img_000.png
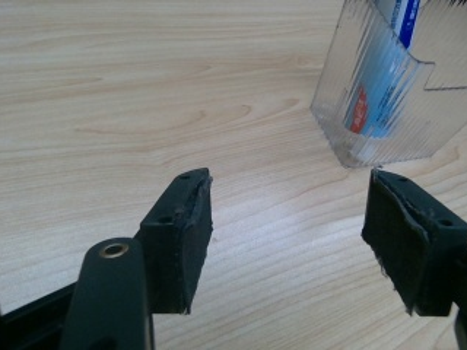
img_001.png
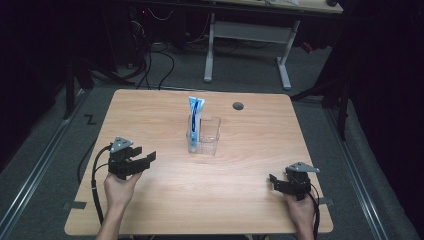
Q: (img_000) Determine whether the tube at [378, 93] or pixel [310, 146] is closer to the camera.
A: That would be the tube at [378, 93].
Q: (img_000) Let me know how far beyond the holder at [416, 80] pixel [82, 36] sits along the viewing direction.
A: About 5.2 in.
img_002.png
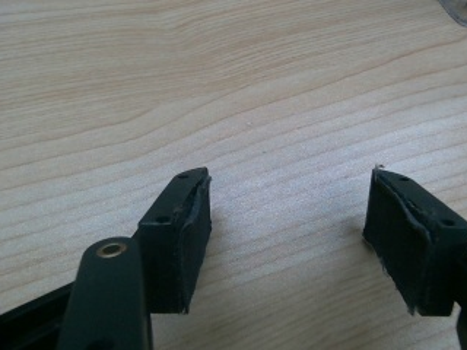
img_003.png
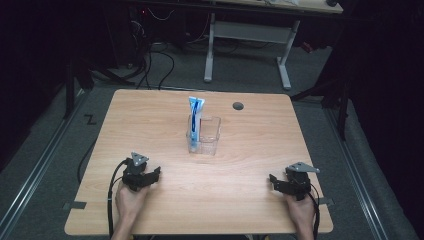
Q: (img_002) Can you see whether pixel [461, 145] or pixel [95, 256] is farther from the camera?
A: Probably pixel [461, 145].
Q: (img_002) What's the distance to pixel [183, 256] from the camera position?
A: Estimated at 2.8 in.
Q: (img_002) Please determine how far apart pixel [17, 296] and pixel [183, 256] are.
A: Estimated: 2.7 in.
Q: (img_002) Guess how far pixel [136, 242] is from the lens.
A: About 2.7 in.
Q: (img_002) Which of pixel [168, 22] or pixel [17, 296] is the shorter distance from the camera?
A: Going with pixel [17, 296].
